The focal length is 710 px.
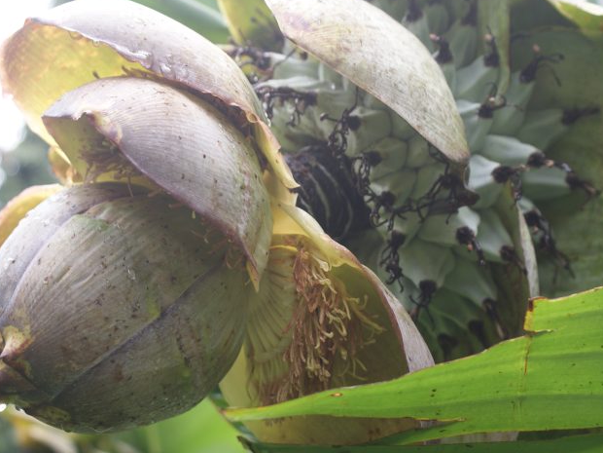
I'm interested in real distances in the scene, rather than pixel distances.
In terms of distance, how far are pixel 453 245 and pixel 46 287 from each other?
0.37 meters

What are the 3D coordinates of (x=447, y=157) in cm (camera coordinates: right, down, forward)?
(12, -6, 58)

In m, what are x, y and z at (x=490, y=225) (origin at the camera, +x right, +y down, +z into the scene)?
(0.19, 0.00, 0.70)

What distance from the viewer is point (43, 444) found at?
4.50 feet

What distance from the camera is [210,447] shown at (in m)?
1.40

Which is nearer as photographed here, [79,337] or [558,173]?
[79,337]

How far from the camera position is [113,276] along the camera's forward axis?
0.52 meters

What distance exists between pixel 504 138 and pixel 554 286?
0.17 meters

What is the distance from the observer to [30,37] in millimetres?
645

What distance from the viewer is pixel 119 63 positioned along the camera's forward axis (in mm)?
643

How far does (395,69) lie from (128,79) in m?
0.21

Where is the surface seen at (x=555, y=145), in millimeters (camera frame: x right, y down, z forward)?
(282, -90, 776)

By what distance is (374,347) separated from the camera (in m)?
0.61

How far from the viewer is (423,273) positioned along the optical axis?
0.68 metres

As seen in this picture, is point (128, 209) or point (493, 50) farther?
point (493, 50)

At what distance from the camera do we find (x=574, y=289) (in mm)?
735

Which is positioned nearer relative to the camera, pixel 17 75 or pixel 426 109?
pixel 426 109

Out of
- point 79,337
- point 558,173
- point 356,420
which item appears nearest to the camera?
point 79,337

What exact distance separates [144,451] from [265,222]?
43.4 inches

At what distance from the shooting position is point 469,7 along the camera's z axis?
752mm

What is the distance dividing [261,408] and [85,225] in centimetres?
19

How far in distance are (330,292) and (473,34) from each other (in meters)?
0.35

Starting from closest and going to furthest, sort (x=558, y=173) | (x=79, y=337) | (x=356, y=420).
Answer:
(x=79, y=337) < (x=356, y=420) < (x=558, y=173)
